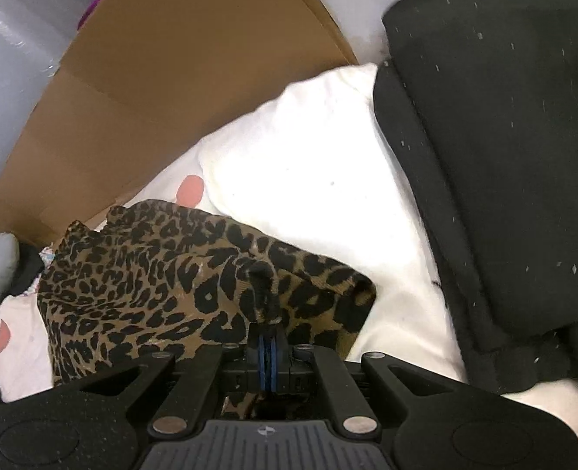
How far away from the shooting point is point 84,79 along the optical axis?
0.897 ft

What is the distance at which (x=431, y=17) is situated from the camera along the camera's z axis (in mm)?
185

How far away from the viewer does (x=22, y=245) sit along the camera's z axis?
609 millimetres

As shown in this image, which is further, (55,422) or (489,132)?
(489,132)

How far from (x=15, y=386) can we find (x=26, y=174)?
41.1 centimetres

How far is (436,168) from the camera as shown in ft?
0.51

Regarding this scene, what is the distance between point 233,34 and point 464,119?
21.6 cm

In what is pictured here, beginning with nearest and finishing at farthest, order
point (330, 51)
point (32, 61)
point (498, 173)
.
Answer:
point (498, 173), point (330, 51), point (32, 61)

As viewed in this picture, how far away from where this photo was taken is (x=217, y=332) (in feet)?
0.61

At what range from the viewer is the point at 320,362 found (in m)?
0.09

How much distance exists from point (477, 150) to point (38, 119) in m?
0.52

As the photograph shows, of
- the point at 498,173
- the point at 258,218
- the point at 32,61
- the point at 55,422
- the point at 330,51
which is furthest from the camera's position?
the point at 32,61

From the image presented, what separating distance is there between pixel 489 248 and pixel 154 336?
0.21 metres

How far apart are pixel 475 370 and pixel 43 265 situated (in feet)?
2.63

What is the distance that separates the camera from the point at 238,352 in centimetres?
9.6

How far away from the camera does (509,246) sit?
111 mm

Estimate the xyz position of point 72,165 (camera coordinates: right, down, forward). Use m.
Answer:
(-0.358, -0.123, 0.443)

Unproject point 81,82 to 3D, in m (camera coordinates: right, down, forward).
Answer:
(-0.245, -0.188, 0.298)

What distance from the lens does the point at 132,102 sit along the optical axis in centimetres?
32.8

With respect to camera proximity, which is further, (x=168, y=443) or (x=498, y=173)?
(x=498, y=173)

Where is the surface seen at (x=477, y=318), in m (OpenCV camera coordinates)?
(0.080, 0.033, 0.116)

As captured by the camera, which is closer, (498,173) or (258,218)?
(498,173)

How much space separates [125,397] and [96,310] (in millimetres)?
255
